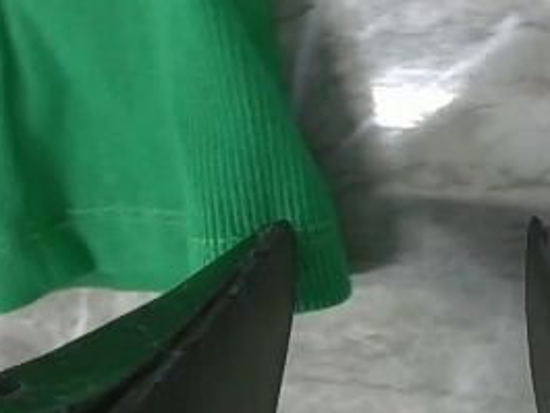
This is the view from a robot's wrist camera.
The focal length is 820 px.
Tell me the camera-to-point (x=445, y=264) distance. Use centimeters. It's 16.1 cm away.
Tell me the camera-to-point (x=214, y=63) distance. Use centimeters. It's 15.8 cm away.
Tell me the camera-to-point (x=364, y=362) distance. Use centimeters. It's 18.3 cm away.
